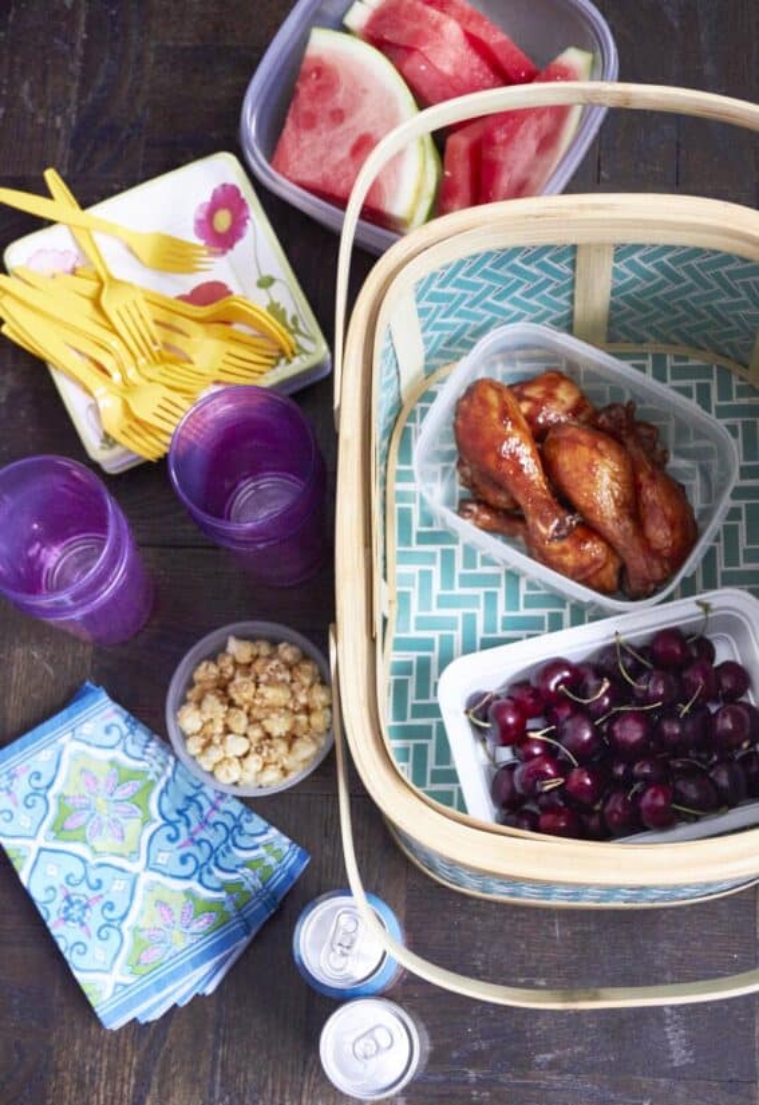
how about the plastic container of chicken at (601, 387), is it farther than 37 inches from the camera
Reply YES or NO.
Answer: YES
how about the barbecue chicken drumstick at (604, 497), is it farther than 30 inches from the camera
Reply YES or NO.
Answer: YES
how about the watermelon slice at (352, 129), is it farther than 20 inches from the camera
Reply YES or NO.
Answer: YES
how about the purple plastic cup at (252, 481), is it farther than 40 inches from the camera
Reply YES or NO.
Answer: YES
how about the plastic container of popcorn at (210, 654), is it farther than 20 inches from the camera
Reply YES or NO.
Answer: YES
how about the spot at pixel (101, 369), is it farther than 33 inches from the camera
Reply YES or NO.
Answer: YES
